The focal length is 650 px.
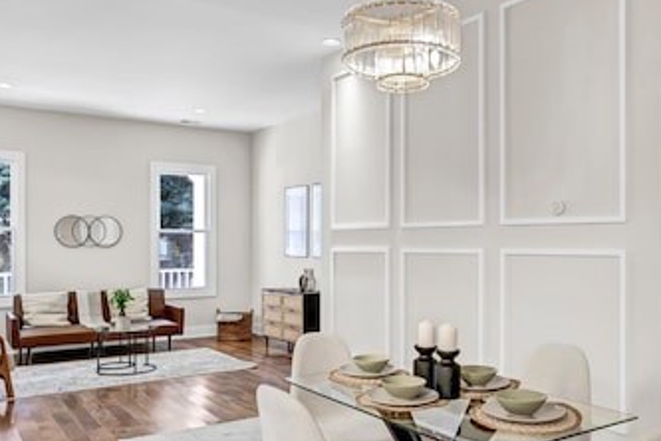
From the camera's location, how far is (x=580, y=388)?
2.66m

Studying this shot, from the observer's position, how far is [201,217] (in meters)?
9.25

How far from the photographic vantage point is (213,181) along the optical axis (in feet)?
30.5

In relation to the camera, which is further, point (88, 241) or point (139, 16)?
point (88, 241)

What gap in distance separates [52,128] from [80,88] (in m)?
1.56

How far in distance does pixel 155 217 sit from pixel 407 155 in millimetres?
5178

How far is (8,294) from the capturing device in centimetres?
791

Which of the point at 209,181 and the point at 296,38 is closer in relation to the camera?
the point at 296,38

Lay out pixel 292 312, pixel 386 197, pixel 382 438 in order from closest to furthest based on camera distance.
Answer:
pixel 382 438 < pixel 386 197 < pixel 292 312

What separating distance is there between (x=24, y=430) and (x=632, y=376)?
3951mm

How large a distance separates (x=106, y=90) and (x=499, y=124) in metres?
4.68

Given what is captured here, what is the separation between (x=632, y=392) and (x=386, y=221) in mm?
2144

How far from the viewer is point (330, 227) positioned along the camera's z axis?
5406 mm

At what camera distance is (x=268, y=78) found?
21.1 ft

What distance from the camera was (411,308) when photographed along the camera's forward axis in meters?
4.44

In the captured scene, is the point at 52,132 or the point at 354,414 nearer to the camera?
the point at 354,414

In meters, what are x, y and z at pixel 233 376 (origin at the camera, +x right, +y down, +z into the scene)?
(-0.94, 1.53, 6.36)

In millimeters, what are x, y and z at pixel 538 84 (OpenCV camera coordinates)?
(1166, -754, 3572)

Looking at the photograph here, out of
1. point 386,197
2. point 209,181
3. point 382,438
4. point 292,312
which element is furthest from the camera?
point 209,181

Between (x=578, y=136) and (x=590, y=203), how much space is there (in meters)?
0.37

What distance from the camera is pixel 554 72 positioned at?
3.48 meters

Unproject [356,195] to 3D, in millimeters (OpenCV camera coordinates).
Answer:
(212, -190, 5092)

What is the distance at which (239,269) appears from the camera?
9444 mm
